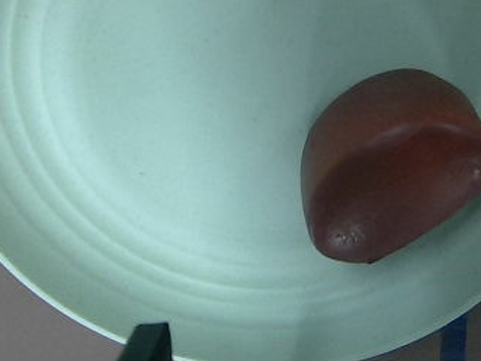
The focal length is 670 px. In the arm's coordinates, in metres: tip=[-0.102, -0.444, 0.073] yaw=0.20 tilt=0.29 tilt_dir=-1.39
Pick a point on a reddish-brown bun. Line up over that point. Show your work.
Reddish-brown bun: pixel (398, 166)
Going straight down, the gripper lands at: (363, 230)
Gap right in the image ≈ 0.010 m
Gap up in the image ≈ 0.021 m
Image right, in the arm's axes = (cos(yaw), sin(yaw)) = (cos(0.20), sin(0.20)) = (0.980, 0.199)
Image up, in the arm's axes = (-sin(yaw), cos(yaw)) = (-0.199, 0.980)
Move = gap right × image right + gap up × image up = 0.010 × (0.980, 0.199) + 0.021 × (-0.199, 0.980) = (0.006, 0.023) m
Target = tip + move = (-0.102, -0.444) + (0.006, 0.023) = (-0.096, -0.421) m
Length of the move = √(0.006² + 0.023²) = 0.024 m
Lined up already (within 0.02 m)? 0.024 ≥ 0.02, so no
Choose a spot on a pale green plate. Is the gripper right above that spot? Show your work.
Pale green plate: pixel (71, 38)
Going straight down, the gripper lands at: (363, 230)
Gap right in the image ≈ -0.091 m
Gap up in the image ≈ 0.051 m
Image right, in the arm's axes = (cos(yaw), sin(yaw)) = (cos(0.20), sin(0.20)) = (0.980, 0.199)
Image up, in the arm's axes = (-sin(yaw), cos(yaw)) = (-0.199, 0.980)
Move = gap right × image right + gap up × image up = -0.091 × (0.980, 0.199) + 0.051 × (-0.199, 0.980) = (-0.099, 0.032) m
Target = tip + move = (-0.102, -0.444) + (-0.099, 0.032) = (-0.201, -0.412) m
Length of the move = √((-0.099)² + 0.032²) = 0.104 m
Lined up (within 0.02 m)? 0.104 ≥ 0.02, so no
